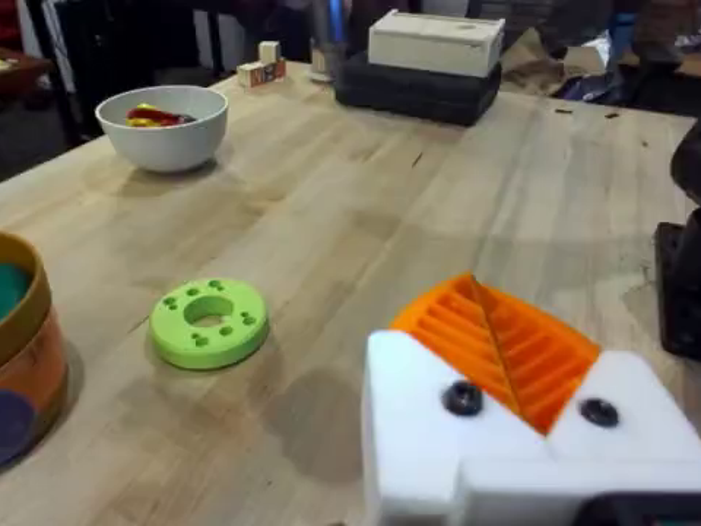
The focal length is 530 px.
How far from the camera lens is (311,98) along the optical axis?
0.88 metres

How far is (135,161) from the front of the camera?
60.9 centimetres

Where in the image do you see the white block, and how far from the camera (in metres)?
(435, 46), 0.781 metres

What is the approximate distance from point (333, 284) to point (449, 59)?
0.47 meters

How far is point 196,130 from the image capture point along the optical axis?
59.1cm

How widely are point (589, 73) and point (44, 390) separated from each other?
1.67m

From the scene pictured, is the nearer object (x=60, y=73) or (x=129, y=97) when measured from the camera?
(x=129, y=97)

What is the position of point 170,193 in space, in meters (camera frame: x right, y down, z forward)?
(-0.205, -0.079, 0.603)

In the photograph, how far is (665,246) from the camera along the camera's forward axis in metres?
0.52

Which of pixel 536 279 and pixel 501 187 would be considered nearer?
pixel 536 279

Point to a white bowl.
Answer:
[162, 124]

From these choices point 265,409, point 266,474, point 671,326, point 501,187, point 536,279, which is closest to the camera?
point 266,474

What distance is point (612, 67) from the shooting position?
163.1 centimetres

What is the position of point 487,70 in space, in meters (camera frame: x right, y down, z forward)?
(0.198, -0.279, 0.779)

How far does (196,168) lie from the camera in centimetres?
65.8

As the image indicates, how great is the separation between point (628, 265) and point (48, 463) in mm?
496

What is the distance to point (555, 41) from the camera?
166.2 centimetres

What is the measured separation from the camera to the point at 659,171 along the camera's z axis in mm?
678

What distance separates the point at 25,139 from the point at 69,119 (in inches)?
19.67
